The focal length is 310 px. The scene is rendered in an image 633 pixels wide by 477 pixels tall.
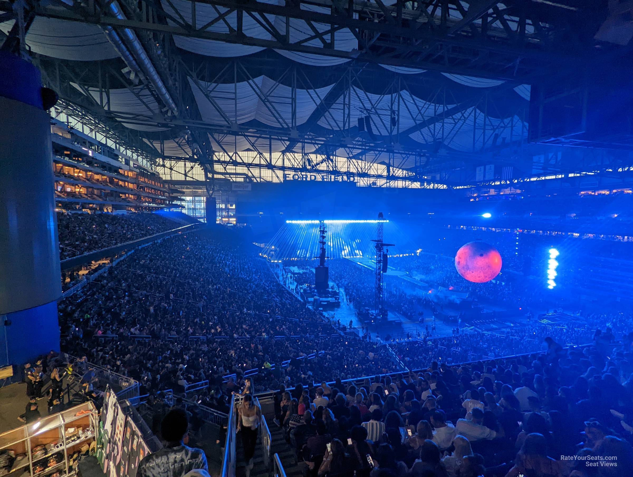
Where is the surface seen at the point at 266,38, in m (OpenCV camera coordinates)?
(-1.48, -5.91, 9.23)

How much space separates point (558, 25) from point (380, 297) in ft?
52.7

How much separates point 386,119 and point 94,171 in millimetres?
17087

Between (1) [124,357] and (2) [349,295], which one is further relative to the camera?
(2) [349,295]

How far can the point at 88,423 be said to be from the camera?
465cm

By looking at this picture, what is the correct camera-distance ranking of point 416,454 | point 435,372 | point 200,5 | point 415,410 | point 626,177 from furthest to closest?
point 626,177 > point 200,5 > point 435,372 > point 415,410 > point 416,454

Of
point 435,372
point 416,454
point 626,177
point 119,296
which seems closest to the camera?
point 416,454

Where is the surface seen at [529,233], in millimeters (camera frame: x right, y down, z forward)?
(15016, -334, 22000)

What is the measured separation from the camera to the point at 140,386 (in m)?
5.93

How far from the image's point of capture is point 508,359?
691cm

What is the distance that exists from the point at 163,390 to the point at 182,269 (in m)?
11.8

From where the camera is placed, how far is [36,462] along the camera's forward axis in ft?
13.2

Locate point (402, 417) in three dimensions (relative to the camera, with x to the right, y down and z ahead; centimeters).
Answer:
(113, 236, 412)

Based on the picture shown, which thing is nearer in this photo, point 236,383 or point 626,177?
point 236,383

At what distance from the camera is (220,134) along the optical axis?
733 inches

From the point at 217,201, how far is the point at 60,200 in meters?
22.7

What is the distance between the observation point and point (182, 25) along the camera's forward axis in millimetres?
4723

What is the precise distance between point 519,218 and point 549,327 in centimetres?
1051

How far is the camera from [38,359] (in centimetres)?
662

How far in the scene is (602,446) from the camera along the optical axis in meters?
2.57

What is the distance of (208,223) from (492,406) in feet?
100

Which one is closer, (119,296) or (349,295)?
(119,296)

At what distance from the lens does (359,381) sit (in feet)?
20.3
